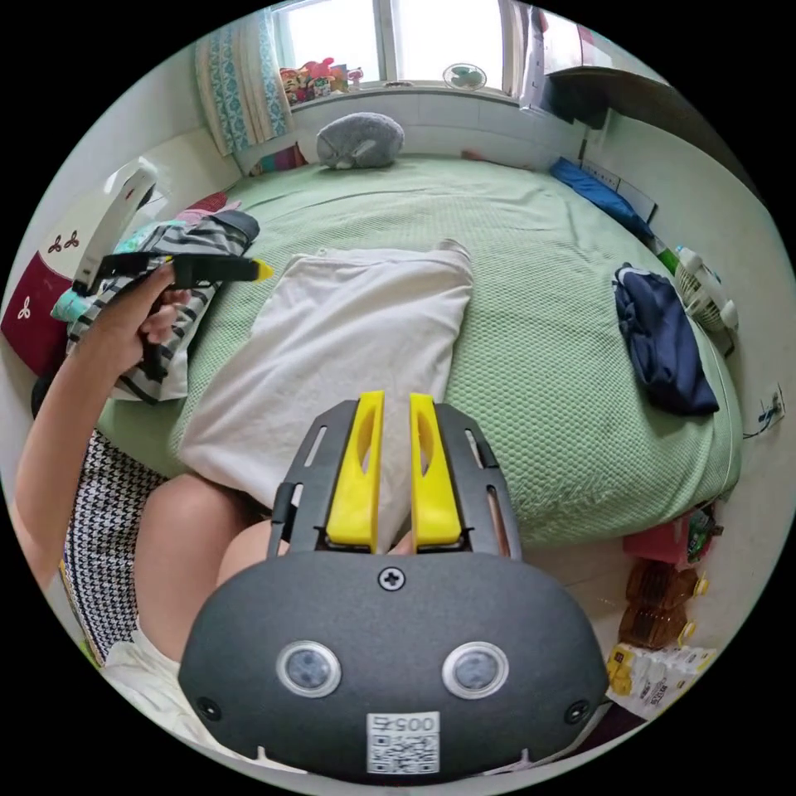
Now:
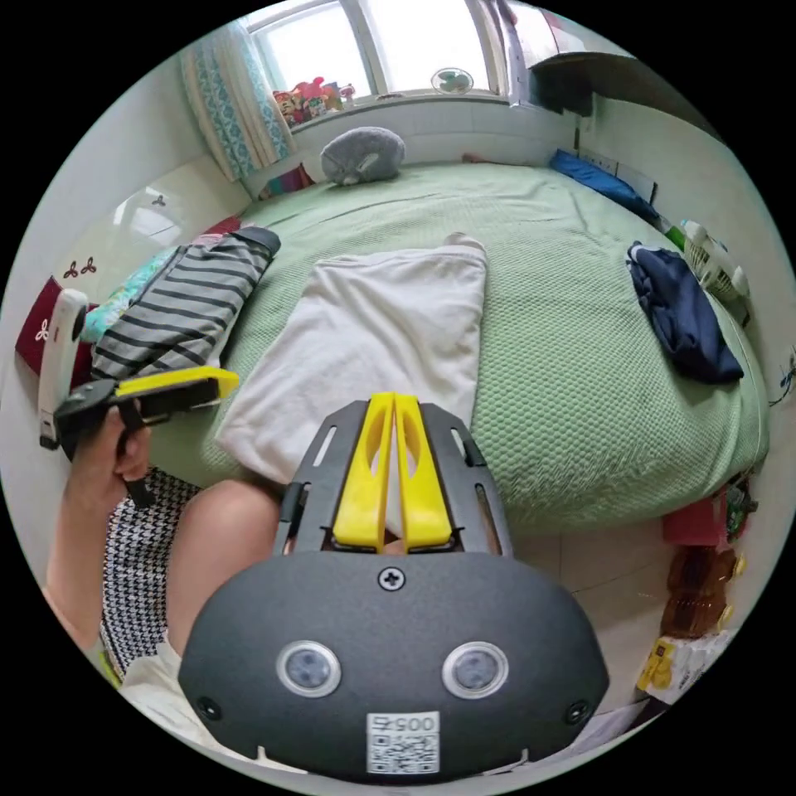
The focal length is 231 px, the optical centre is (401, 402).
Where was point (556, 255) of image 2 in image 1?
[540, 269]
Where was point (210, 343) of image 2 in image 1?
[178, 335]
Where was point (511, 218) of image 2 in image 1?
[499, 223]
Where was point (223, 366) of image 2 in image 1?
[191, 358]
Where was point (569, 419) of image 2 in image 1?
[526, 446]
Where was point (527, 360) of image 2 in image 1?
[492, 381]
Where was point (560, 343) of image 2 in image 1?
[528, 365]
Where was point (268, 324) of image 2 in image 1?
[238, 316]
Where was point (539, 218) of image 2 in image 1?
[529, 226]
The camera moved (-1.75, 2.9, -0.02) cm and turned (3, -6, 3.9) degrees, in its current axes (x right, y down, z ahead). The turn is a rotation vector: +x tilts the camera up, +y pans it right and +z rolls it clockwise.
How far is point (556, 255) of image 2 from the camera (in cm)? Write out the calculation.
In image 1: (540, 269)
Lens distortion: too large to triangulate
Depth by eye ≈ 31.1 cm
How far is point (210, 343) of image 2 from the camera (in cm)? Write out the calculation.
In image 1: (178, 335)
Lens distortion: too large to triangulate
Depth by eye ≈ 29.8 cm
